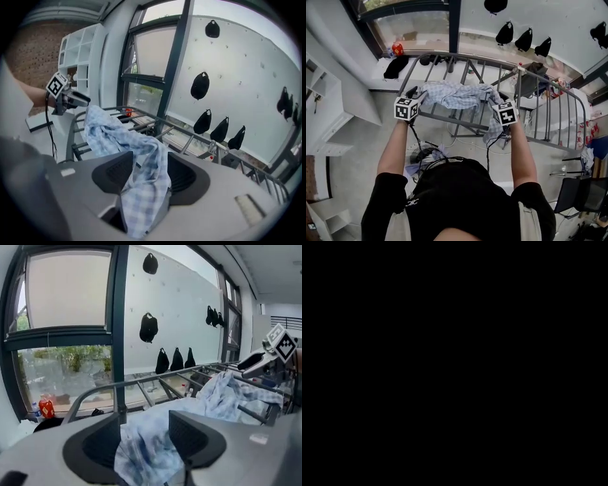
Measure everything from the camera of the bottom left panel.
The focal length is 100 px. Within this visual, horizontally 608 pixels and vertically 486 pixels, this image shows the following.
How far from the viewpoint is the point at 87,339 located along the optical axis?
55.5cm

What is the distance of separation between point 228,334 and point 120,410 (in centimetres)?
189.1

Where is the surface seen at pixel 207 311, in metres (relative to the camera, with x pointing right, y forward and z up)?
(0.773, 1.145, 0.716)

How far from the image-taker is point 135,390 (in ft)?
3.100

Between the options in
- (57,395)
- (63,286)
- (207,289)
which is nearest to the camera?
(63,286)

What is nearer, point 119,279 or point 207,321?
point 119,279

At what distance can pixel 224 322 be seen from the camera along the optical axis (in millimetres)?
1355

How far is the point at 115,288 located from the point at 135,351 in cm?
49.5

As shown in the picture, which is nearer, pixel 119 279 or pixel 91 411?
pixel 119 279

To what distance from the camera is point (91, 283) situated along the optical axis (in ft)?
1.744

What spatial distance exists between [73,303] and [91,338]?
1.054 feet

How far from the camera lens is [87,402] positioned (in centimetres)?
73.7

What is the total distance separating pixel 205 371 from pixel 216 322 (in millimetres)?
1140

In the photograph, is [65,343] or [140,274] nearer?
[65,343]

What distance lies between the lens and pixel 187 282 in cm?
89.9

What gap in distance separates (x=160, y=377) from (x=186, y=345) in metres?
0.746

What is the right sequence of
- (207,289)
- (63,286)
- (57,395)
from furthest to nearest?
1. (207,289)
2. (57,395)
3. (63,286)

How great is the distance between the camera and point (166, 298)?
0.829m

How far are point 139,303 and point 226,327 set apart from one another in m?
1.464

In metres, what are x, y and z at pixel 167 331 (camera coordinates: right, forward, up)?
(0.165, 0.915, 0.321)

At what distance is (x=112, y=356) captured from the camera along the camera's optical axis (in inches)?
25.26

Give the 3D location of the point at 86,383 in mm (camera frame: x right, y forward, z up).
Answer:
(-515, 694, -148)

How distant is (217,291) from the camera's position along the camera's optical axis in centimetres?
119.4
